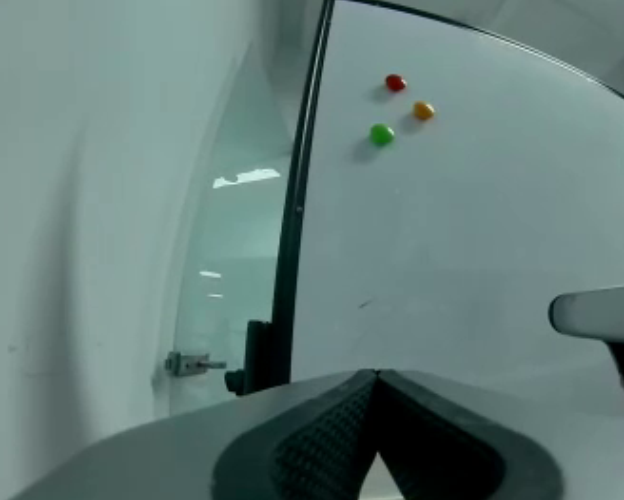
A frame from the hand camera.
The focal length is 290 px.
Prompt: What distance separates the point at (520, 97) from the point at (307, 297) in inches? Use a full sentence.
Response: Between the point at (520, 97) and the point at (307, 297), the distance is 18.4 in.

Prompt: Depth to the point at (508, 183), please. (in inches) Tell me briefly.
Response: The depth at the point at (508, 183) is 12.2 in.

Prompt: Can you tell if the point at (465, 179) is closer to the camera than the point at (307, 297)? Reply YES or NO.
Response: NO

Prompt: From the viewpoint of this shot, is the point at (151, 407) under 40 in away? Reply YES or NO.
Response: YES

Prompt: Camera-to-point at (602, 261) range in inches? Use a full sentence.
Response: The point at (602, 261) appears at a camera distance of 11.1 in.

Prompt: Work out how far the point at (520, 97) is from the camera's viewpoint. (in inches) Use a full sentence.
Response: Measured from the camera, the point at (520, 97) is 14.2 in away.

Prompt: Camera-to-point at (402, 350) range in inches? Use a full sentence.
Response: Judging by eye, the point at (402, 350) is 10.0 in from the camera.

